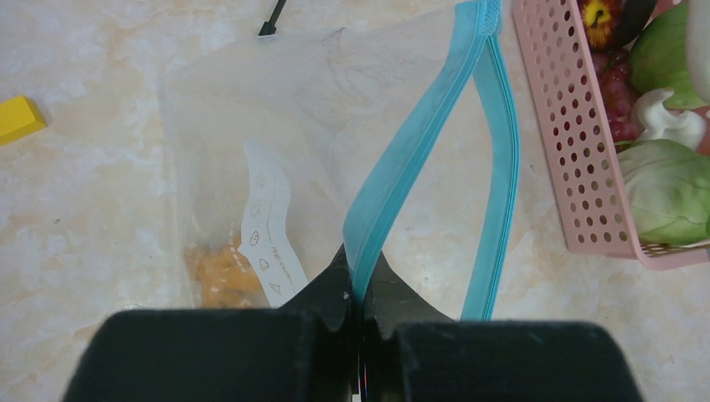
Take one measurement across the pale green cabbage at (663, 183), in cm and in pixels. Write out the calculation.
True size ≈ 8.7 cm
Opposite edges: (663, 140), (663, 243)
Apparent size = 243 − 140 = 103 px
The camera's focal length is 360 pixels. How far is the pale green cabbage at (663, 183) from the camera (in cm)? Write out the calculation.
Depth = focal length × true size / apparent size = 360 × 8.7 / 103 = 30.4 cm
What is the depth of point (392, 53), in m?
0.355
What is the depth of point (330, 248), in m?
0.316
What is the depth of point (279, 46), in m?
0.337
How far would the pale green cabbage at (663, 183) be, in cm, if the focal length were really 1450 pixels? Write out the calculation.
Depth = focal length × true size / apparent size = 1450 × 8.7 / 103 = 122.5 cm
